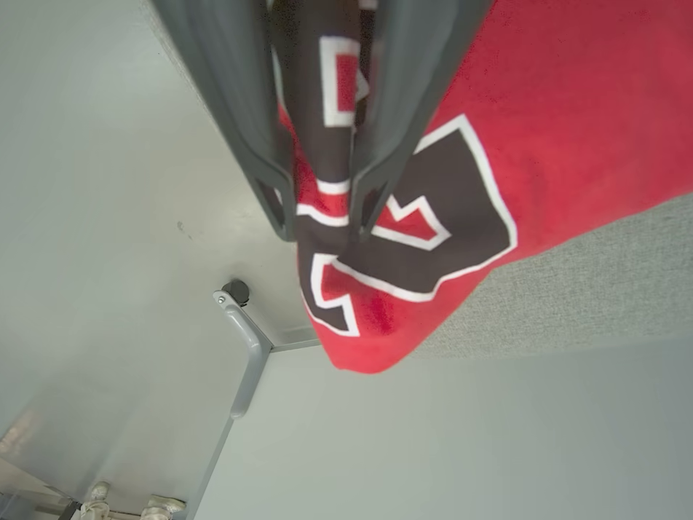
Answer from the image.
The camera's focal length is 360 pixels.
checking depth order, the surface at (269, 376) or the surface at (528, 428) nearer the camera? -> the surface at (528, 428)
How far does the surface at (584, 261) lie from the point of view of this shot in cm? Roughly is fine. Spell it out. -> twenty-one centimetres
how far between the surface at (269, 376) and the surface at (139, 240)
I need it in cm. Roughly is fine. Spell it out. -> forty-one centimetres
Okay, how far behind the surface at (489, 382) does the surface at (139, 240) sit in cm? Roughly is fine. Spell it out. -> twenty-two centimetres
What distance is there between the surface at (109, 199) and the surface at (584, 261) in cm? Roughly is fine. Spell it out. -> eighty centimetres
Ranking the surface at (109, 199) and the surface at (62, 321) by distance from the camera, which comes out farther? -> the surface at (62, 321)
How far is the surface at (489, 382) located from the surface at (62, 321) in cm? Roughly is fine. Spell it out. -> one hundred seventeen centimetres
